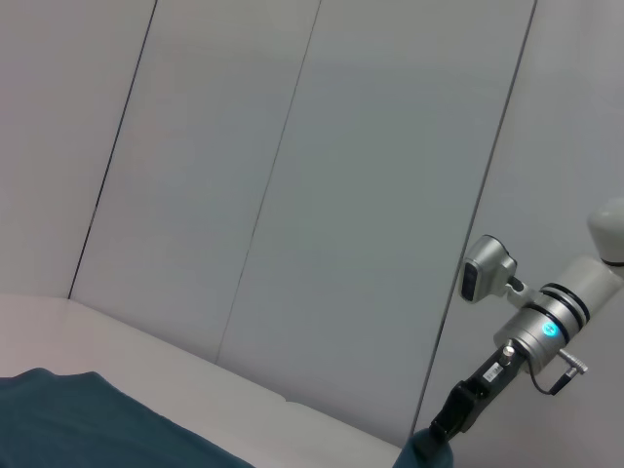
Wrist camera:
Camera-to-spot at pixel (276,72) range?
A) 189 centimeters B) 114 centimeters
B) 114 centimeters
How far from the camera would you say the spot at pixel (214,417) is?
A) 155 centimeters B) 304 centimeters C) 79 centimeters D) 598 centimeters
C) 79 centimeters
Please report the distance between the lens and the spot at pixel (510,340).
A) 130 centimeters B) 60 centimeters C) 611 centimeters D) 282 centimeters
B) 60 centimeters
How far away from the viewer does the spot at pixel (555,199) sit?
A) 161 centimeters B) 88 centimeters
B) 88 centimeters
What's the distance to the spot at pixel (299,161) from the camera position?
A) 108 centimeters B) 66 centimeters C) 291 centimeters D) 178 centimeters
A) 108 centimeters
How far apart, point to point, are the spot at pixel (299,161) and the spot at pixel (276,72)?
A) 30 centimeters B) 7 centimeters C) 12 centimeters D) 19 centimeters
D) 19 centimeters
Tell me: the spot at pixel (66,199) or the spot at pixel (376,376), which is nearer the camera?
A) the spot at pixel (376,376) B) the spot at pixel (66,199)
A) the spot at pixel (376,376)
